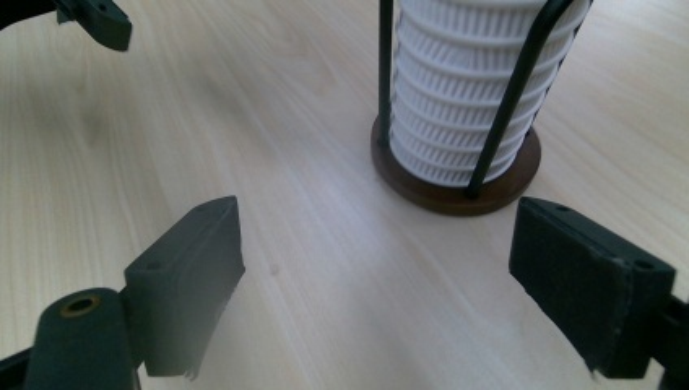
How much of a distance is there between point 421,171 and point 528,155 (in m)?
0.070

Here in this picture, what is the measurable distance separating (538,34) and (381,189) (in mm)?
124

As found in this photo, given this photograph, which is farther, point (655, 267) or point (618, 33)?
point (618, 33)

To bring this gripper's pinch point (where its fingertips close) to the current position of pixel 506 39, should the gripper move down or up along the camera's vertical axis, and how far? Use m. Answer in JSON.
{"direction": "up", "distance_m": 0.064}

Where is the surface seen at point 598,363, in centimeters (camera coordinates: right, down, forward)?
(5.0, 3.3, 6.9)

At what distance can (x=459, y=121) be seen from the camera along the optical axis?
0.541 feet

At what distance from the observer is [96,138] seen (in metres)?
0.269

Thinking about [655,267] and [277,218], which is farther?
[277,218]

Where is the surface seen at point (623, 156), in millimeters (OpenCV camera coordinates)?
(181, -24, 227)

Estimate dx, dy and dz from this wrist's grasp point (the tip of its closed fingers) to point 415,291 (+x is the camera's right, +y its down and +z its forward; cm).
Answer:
(2.9, 4.4, 7.3)

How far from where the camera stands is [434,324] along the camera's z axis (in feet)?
0.576

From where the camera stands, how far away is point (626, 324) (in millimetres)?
64

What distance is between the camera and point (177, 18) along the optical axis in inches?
14.28

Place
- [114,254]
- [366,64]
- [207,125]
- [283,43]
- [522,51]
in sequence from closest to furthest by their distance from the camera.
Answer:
1. [522,51]
2. [114,254]
3. [207,125]
4. [366,64]
5. [283,43]

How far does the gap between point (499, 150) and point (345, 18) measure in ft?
0.746

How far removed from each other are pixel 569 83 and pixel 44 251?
378 mm

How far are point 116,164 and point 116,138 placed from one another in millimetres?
29

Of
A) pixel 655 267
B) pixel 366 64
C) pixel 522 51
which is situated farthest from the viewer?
pixel 366 64

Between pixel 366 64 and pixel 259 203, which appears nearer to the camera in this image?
pixel 259 203

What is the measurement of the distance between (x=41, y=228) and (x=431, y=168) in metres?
0.246

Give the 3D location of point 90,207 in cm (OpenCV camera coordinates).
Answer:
(-16.6, 0.8, 23.0)

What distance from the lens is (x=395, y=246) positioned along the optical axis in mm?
201

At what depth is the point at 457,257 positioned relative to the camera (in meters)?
0.195

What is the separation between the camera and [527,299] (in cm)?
18.0

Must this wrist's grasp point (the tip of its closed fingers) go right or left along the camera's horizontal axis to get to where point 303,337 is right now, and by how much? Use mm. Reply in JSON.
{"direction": "left", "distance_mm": 29}

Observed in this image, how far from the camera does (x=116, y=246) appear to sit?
21.1 centimetres

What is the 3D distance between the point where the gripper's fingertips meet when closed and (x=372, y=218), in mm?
100
